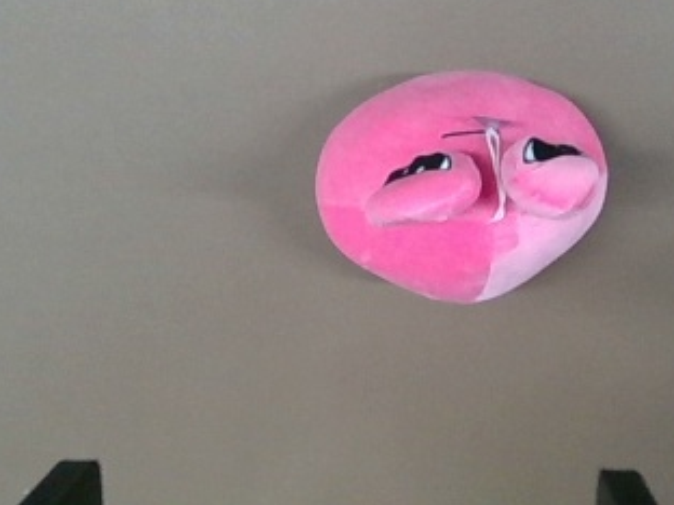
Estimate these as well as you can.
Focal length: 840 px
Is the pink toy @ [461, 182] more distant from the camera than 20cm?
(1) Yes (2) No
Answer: 1
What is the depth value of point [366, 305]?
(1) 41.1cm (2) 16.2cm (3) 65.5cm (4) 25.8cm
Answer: 3
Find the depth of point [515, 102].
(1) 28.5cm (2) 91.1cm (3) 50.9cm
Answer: 3
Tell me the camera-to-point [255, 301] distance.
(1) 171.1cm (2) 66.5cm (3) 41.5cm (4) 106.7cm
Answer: 2
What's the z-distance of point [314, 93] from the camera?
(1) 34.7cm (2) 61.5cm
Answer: 2
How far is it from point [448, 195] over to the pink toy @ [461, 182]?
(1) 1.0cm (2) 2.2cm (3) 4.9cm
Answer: 1
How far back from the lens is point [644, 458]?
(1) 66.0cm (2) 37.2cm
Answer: 1
